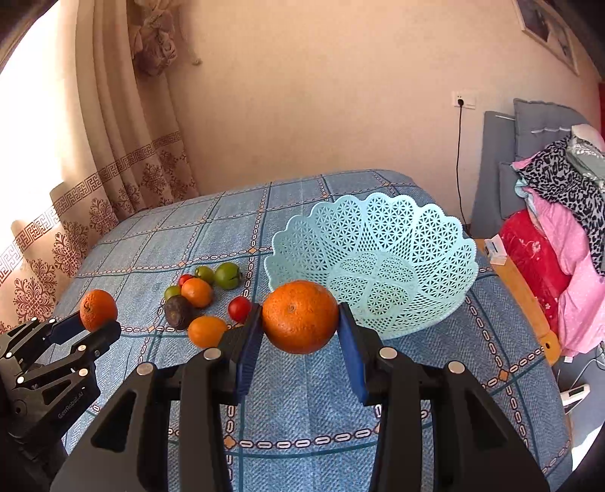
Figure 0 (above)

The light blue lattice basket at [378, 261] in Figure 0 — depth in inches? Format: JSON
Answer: {"result_in": 10.7}
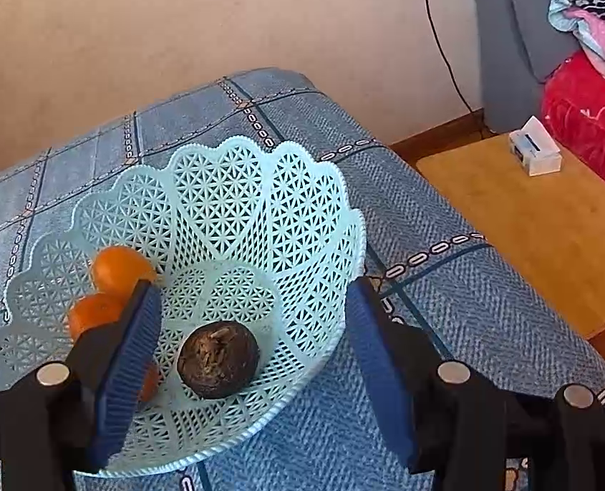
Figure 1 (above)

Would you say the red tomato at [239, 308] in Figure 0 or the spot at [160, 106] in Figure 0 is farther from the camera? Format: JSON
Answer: {"result": "spot at [160, 106] in Figure 0"}
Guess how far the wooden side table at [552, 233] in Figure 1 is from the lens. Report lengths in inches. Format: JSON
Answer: {"result_in": 31.4}
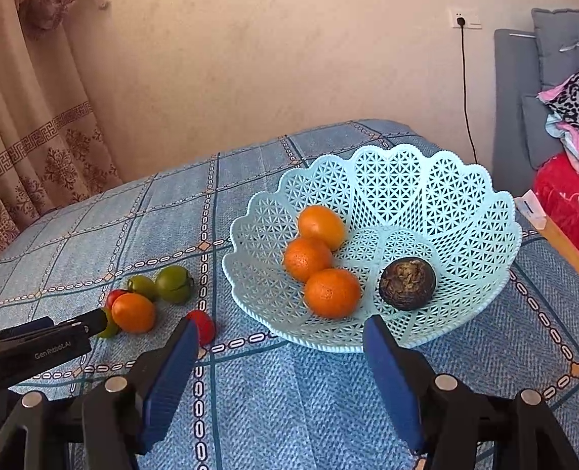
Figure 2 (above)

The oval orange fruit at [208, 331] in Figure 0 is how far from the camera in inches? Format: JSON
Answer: {"result_in": 8.2}
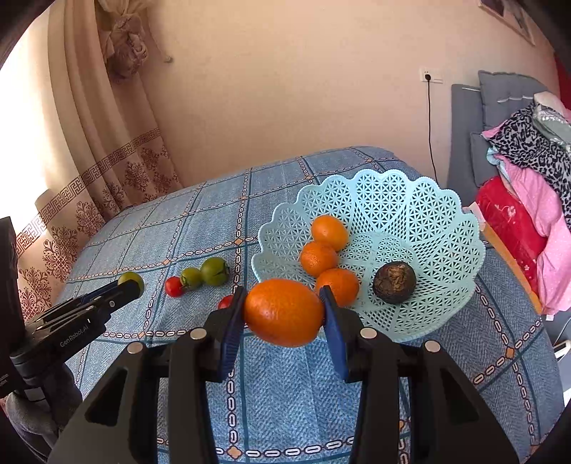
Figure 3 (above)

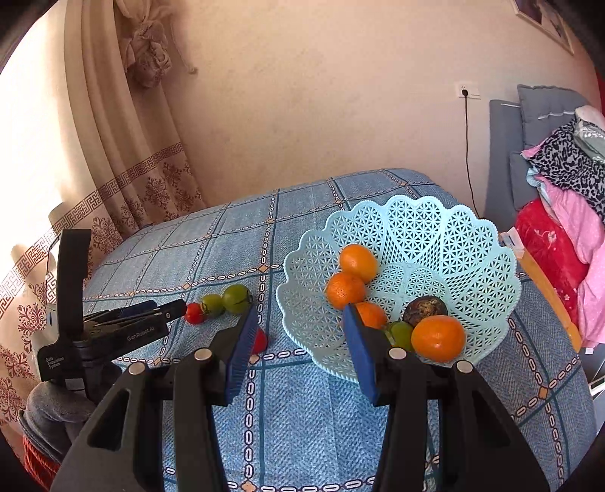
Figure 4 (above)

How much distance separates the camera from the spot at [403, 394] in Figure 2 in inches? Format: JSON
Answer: {"result_in": 2.9}
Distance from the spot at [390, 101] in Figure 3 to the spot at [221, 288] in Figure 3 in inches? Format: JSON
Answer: {"result_in": 48.4}
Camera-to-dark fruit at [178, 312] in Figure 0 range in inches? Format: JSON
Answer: {"result_in": 9.3}
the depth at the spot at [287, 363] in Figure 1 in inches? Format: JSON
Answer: {"result_in": 8.3}
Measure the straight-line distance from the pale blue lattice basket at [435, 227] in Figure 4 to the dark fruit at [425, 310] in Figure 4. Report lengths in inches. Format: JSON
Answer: {"result_in": 4.5}
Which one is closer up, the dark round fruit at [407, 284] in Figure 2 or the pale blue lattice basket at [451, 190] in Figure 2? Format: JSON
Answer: {"result": "dark round fruit"}
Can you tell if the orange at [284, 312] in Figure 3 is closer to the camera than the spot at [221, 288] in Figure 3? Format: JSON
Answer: {"result": true}
